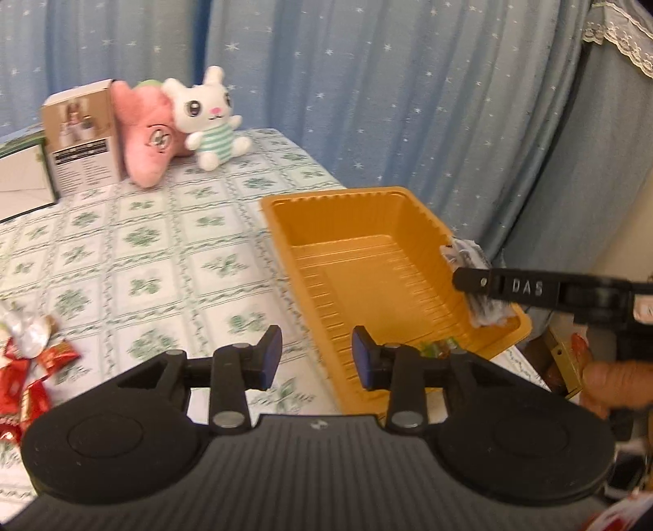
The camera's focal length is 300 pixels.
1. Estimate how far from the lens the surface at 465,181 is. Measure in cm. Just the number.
103.4
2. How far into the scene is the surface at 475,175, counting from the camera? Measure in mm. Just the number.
1005
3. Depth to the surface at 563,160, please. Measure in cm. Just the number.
78.2
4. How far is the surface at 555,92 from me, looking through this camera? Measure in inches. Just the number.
29.0
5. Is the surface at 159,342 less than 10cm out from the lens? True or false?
false
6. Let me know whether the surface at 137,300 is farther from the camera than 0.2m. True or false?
true
